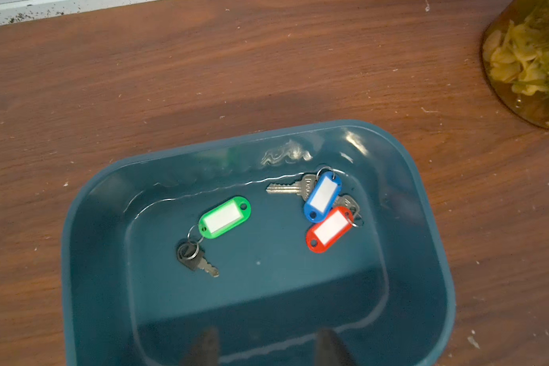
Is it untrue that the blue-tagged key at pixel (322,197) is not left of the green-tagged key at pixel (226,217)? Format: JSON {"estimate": "no"}
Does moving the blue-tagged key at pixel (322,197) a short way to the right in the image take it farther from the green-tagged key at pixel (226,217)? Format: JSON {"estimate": "yes"}
